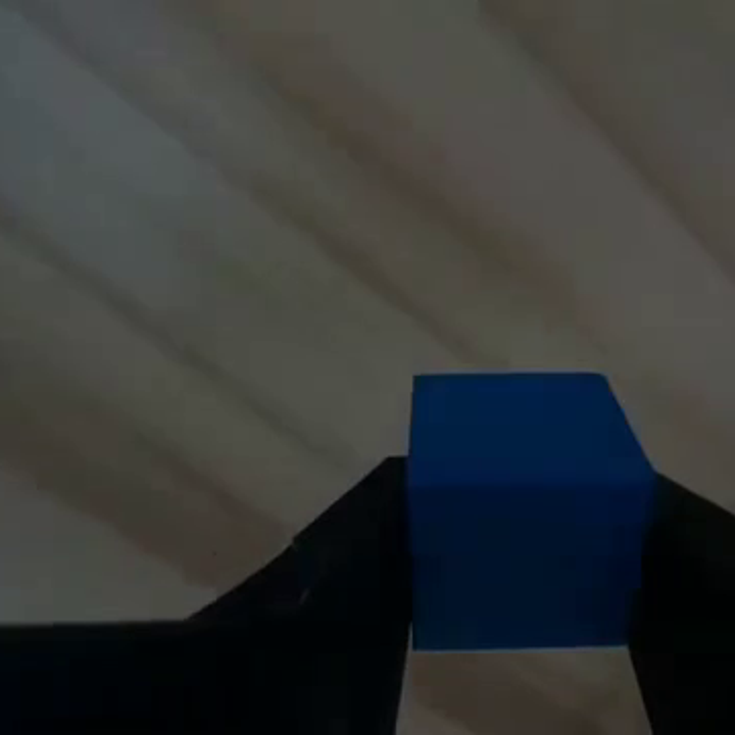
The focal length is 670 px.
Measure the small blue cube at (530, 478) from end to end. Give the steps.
Actual size ≈ 3.9 cm
Endpoints: (530, 374), (530, 646)
Apparent size = 646 - 374 = 272 px
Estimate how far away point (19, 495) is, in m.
0.151
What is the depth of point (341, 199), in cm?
13.4
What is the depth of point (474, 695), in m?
0.186
